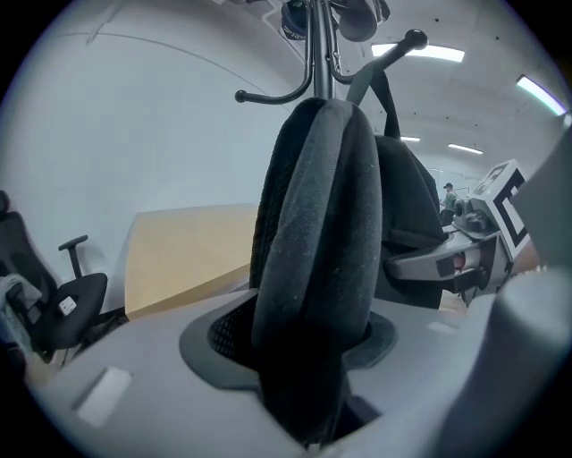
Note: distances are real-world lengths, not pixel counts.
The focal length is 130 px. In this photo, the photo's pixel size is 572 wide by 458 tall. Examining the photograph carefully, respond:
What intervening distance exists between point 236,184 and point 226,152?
0.322m

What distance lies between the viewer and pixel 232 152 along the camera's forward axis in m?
1.143

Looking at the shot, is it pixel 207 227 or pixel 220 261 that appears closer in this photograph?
pixel 220 261

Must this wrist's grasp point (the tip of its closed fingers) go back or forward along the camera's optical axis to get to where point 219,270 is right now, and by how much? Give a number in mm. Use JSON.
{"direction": "forward", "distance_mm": 119}

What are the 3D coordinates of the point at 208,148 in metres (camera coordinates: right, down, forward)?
(-0.669, -0.644, 0.948)

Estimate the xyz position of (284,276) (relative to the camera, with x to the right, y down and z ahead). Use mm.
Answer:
(-2, 26, 65)

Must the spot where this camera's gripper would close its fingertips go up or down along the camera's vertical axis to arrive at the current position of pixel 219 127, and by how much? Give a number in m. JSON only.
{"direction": "up", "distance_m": 0.923}

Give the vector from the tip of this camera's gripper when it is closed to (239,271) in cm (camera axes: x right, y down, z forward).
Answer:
(-10.3, 3.8, 13.9)

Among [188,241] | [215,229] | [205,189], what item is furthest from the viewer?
[205,189]

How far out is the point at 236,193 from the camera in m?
1.284

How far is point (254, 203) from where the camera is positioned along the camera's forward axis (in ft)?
4.954

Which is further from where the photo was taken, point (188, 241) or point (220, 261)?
point (188, 241)

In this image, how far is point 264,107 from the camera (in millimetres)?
1289

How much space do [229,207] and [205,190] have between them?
0.975ft

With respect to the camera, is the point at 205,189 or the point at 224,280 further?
the point at 205,189

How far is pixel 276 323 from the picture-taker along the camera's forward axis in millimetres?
65

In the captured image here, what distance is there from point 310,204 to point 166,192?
115.2 cm

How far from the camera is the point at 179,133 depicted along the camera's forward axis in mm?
718

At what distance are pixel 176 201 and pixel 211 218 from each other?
535 millimetres

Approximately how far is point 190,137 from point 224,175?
0.440m

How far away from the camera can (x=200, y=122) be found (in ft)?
2.687

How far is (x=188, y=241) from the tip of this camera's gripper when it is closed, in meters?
0.368

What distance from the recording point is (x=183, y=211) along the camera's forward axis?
2.498 ft

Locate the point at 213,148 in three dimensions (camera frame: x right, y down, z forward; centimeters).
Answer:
(-64.4, -66.4, 97.5)

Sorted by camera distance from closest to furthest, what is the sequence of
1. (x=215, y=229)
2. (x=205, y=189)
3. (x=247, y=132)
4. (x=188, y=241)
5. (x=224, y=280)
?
(x=224, y=280) → (x=188, y=241) → (x=215, y=229) → (x=205, y=189) → (x=247, y=132)

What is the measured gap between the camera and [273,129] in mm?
1481

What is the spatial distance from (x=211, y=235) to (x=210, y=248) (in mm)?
99
